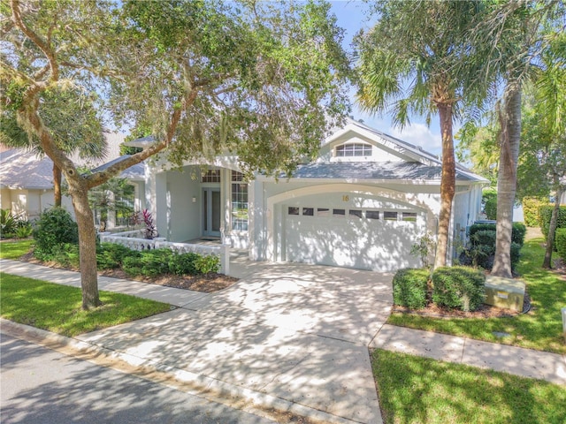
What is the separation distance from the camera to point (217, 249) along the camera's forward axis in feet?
34.5

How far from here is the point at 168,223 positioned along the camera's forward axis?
14.9 m

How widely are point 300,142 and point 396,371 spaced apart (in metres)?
5.42

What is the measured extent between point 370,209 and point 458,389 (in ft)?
22.8

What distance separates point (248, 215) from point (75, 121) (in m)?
6.43

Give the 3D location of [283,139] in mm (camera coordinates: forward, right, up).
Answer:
(8680, 11, 1823)

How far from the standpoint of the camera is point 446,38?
7.29 m

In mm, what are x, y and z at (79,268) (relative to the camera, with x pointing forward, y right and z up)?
(11125, -6527, -1827)

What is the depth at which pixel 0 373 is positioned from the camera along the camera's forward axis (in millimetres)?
5363

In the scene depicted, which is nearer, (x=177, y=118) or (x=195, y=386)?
(x=195, y=386)

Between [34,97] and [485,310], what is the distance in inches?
407

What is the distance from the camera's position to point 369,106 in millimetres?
9109

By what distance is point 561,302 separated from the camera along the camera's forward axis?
314 inches

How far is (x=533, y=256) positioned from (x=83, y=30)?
1586cm

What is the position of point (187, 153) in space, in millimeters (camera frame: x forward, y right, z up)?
(9883, -2704, 1673)

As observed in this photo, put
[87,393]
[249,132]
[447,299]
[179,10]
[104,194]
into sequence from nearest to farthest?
[87,393]
[179,10]
[447,299]
[249,132]
[104,194]

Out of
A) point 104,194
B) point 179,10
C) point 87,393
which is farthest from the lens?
point 104,194

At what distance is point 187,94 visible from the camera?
7.69 metres

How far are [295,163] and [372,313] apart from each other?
415 centimetres

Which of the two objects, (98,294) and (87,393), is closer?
(87,393)

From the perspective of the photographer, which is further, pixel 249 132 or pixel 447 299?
pixel 249 132

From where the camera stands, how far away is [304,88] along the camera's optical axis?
7.28 meters

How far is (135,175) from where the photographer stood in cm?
1567
